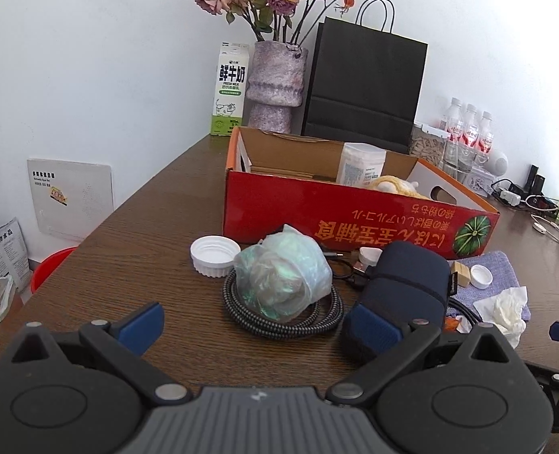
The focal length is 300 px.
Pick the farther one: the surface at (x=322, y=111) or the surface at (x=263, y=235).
the surface at (x=322, y=111)
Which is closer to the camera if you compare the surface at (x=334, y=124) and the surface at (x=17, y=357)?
Pretty sure it's the surface at (x=17, y=357).
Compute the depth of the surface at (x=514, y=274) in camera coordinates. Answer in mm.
It's about 276mm away.
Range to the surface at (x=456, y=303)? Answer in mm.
That's 235mm.
